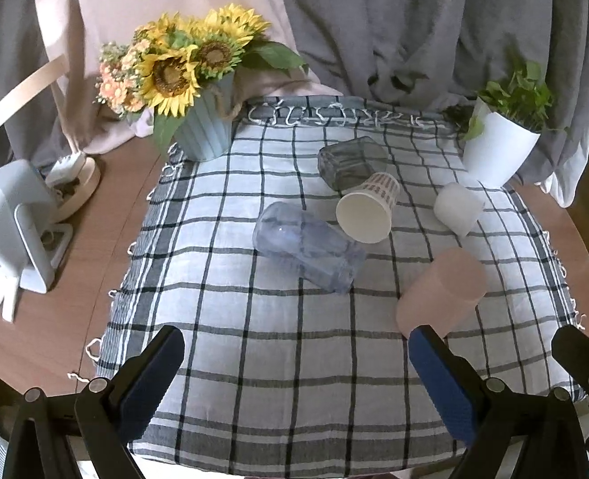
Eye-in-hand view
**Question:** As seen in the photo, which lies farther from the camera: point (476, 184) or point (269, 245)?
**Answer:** point (476, 184)

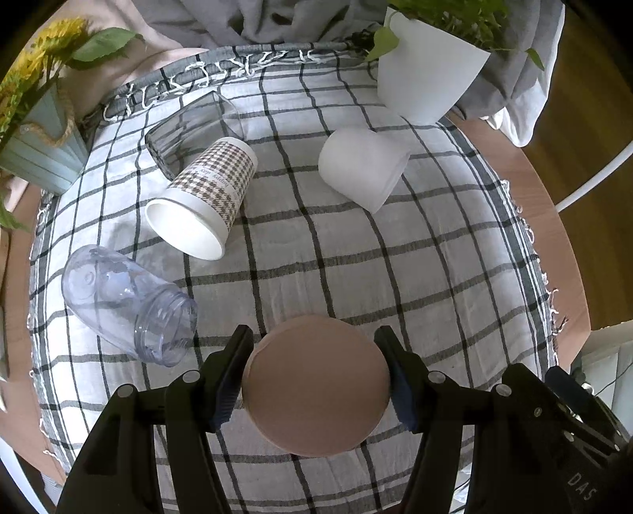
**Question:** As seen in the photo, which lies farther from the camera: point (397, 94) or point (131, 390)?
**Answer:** point (397, 94)

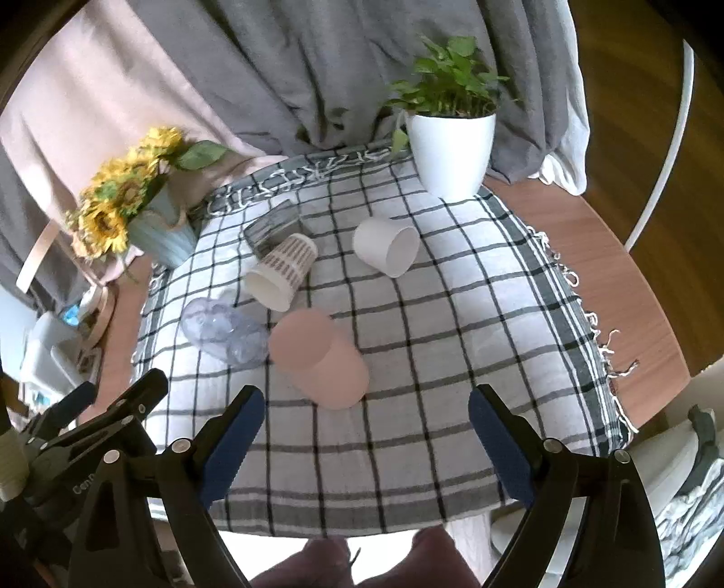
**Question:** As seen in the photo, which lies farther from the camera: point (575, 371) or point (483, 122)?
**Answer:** point (483, 122)

